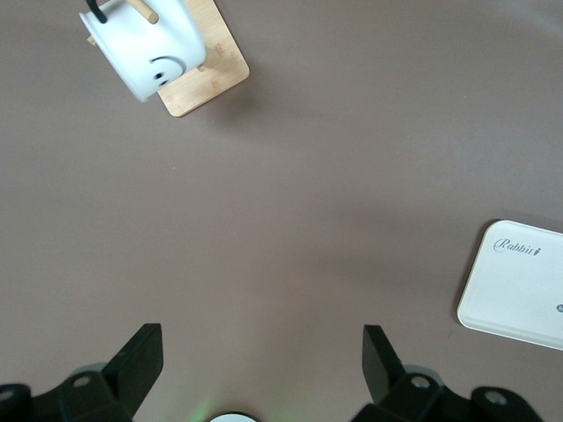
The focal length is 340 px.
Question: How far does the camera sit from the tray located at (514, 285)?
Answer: Approximately 64.4 centimetres.

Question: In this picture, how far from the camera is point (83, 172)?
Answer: Around 63.3 centimetres.

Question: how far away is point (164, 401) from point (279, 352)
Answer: Estimated: 26.8 centimetres.

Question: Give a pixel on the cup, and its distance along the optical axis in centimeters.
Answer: (141, 53), 31.7 centimetres

